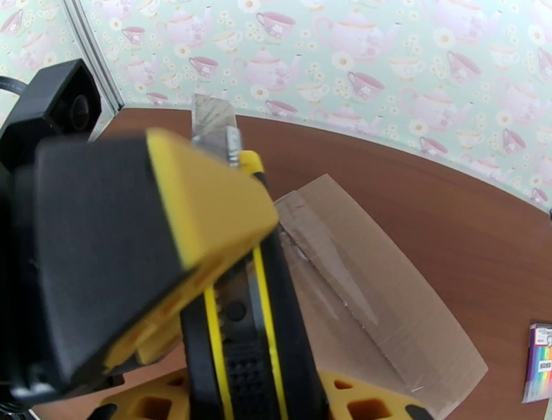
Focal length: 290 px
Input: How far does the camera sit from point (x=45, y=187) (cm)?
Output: About 4 cm.
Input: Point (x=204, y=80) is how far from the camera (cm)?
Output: About 55 cm.
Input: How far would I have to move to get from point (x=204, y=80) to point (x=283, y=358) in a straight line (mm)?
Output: About 618 mm.
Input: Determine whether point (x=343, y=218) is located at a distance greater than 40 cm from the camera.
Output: No.
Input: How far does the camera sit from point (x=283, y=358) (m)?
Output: About 0.07 m.
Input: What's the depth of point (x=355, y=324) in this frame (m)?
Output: About 0.19 m.
